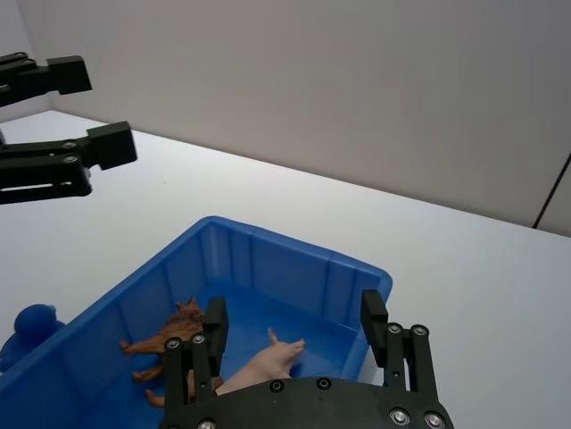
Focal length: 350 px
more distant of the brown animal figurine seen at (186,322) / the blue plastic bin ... brown animal figurine
